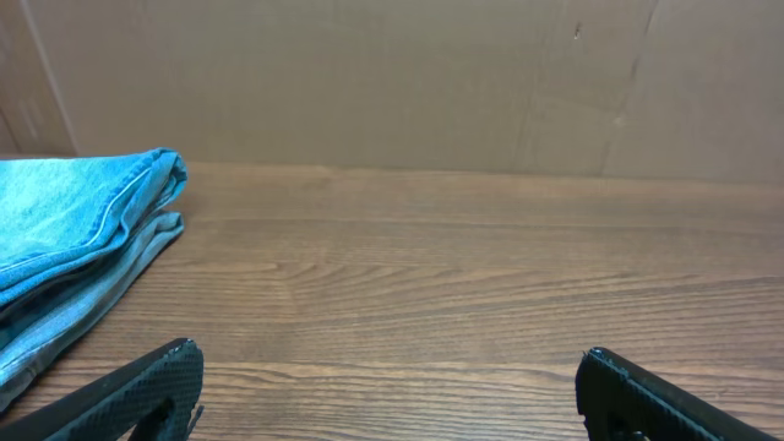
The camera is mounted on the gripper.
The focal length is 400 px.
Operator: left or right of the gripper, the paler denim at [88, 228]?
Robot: left
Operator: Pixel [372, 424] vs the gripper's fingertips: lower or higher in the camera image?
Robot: lower
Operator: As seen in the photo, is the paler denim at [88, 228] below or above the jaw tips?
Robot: above
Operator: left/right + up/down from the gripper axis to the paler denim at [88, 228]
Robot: left: 0.242 metres, then down: 0.071 metres
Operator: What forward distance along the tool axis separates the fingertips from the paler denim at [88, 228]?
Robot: 0.208 metres
